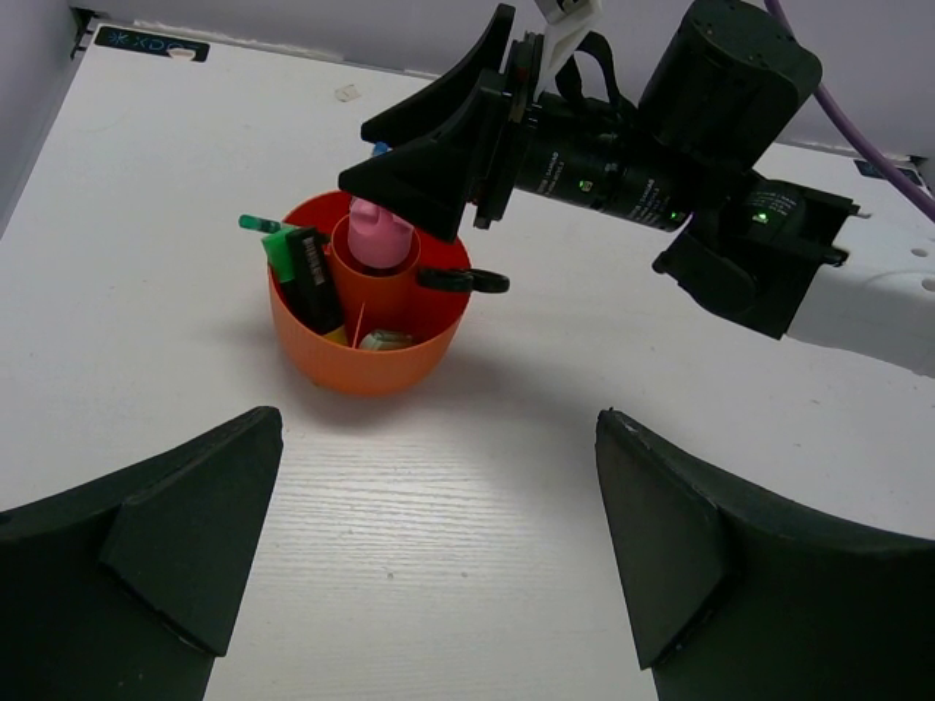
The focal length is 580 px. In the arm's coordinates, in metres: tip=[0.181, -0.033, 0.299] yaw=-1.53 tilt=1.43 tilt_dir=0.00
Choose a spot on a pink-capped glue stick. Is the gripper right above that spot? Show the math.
Pink-capped glue stick: pixel (377, 234)
Where the gripper would land: (344, 593)
Gap right in the picture ≈ -0.010 m, ignoring height (the point only appears right of the landing spot because of the viewpoint)
Gap up in the picture ≈ 0.193 m
Picture right, in the arm's axes = (cos(yaw), sin(yaw)) = (cos(-1.53), sin(-1.53)) = (0.041, -0.999)
Picture up, in the arm's axes = (-sin(yaw), cos(yaw)) = (0.999, 0.041)
Move = gap right × picture right + gap up × picture up = -0.010 × (0.041, -0.999) + 0.193 × (0.999, 0.041) = (0.192, 0.018) m
Target = tip + move = (0.181, -0.033) + (0.192, 0.018) = (0.373, -0.015) m
Distance to move = √(0.192² + 0.018²) = 0.193 m
Lined up (within 0.02 m)? 0.193 ≥ 0.02, so no
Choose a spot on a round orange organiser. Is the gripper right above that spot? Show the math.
Round orange organiser: pixel (390, 303)
Where the gripper would land: (344, 593)
Gap right in the picture ≈ 0.007 m
Gap up in the picture ≈ 0.180 m
Picture right, in the arm's axes = (cos(yaw), sin(yaw)) = (cos(-1.53), sin(-1.53)) = (0.041, -0.999)
Picture up, in the arm's axes = (-sin(yaw), cos(yaw)) = (0.999, 0.041)
Move = gap right × picture right + gap up × picture up = 0.007 × (0.041, -0.999) + 0.180 × (0.999, 0.041) = (0.180, 0.000) m
Target = tip + move = (0.181, -0.033) + (0.180, 0.000) = (0.361, -0.033) m
Distance to move = √(0.180² + 0.000²) = 0.180 m
Lined up (within 0.02 m)? 0.180 ≥ 0.02, so no
